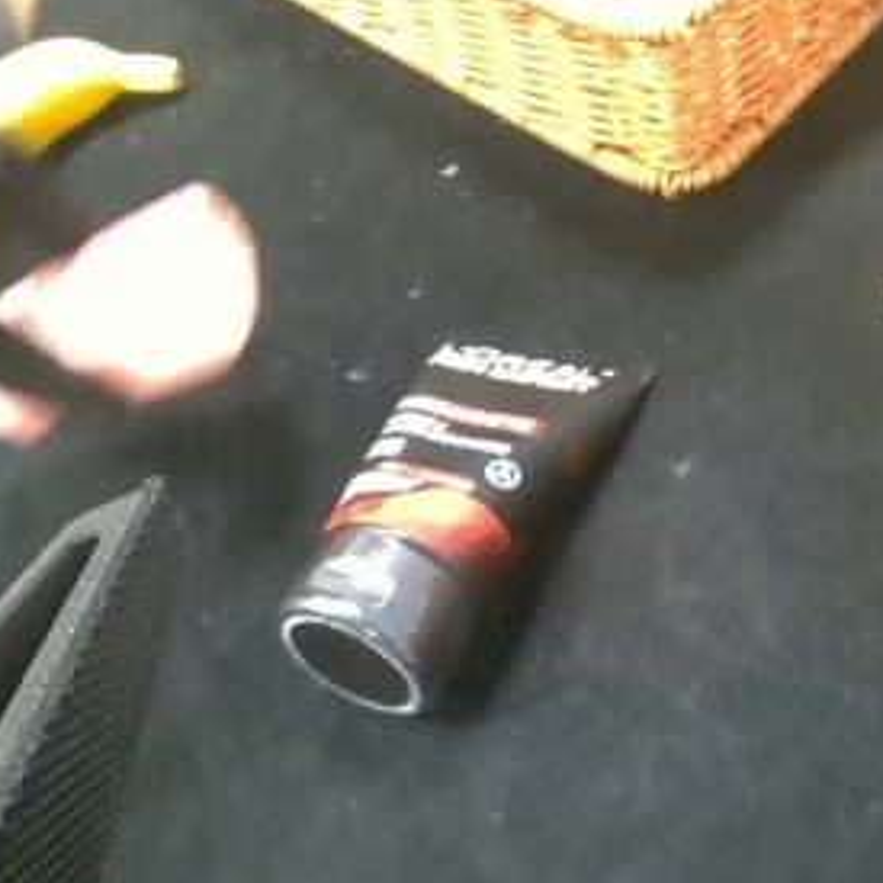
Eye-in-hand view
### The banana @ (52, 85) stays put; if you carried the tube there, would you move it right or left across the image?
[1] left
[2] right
[1]

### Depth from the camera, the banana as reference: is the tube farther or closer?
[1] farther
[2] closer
[2]

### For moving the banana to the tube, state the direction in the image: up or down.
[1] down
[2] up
[1]

